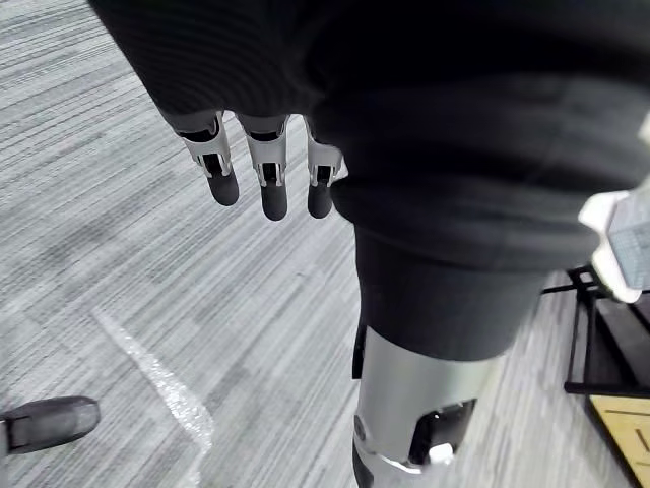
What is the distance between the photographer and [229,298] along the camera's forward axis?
2.066ft

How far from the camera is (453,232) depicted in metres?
0.050

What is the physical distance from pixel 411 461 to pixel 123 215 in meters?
0.647

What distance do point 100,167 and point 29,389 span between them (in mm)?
377

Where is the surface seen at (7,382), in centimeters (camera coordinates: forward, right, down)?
(43.2, -46.6, 18.2)

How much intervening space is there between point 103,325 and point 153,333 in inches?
3.00

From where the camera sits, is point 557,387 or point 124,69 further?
point 557,387

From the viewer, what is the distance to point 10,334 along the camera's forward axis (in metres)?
0.447

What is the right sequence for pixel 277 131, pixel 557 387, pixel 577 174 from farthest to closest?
pixel 557 387 → pixel 277 131 → pixel 577 174

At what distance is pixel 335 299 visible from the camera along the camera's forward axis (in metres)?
0.781

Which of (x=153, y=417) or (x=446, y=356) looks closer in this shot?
(x=446, y=356)

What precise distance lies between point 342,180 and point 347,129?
11mm

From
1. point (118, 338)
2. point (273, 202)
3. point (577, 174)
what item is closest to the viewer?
point (577, 174)

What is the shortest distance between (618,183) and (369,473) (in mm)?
85

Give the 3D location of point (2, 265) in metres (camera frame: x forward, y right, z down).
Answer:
(0.461, -0.501, 0.016)

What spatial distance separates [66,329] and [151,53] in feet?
1.917

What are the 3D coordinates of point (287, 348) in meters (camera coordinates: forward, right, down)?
(0.677, -0.100, 0.206)

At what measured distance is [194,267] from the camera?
607 millimetres

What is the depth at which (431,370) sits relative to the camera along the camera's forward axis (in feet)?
0.216

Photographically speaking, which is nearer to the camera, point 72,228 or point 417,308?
point 417,308

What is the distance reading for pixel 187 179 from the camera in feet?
2.091

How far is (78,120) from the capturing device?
562mm

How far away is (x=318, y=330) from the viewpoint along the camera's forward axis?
0.731 metres
